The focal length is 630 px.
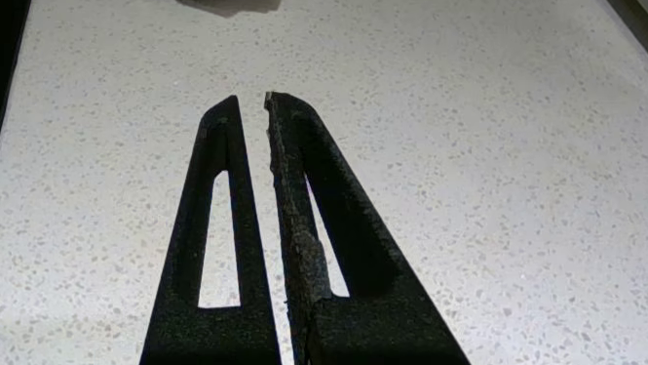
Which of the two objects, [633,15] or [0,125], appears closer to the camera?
[0,125]

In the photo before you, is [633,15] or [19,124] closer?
[19,124]

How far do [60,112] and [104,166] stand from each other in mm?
61

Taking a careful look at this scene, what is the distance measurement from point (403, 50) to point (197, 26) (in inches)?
6.26

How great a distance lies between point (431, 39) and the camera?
493 millimetres

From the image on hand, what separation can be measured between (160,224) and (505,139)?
9.15 inches

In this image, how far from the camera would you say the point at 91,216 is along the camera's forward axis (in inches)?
14.28

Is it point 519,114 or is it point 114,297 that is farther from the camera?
point 519,114

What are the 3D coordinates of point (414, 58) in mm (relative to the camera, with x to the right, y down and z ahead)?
(64, -92, 477)

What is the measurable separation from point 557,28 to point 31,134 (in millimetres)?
403

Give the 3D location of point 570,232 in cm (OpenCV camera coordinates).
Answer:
(14.0, 2.8, 39.8)

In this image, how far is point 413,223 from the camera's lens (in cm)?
38.7

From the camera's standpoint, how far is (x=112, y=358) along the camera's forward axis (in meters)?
0.314

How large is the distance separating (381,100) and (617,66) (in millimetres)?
181

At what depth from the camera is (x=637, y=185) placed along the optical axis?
426mm

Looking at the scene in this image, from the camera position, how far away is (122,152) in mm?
394

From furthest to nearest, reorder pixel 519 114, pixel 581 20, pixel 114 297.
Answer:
pixel 581 20 > pixel 519 114 > pixel 114 297

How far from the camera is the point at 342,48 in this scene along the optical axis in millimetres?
477

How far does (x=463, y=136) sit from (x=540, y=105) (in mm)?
65

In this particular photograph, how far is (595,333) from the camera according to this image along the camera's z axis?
0.360 metres

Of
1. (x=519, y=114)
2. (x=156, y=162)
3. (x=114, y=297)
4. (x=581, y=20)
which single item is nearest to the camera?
(x=114, y=297)

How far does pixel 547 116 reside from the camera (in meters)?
0.455

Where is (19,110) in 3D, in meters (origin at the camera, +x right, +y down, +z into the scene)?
(-0.212, -0.049, 0.406)
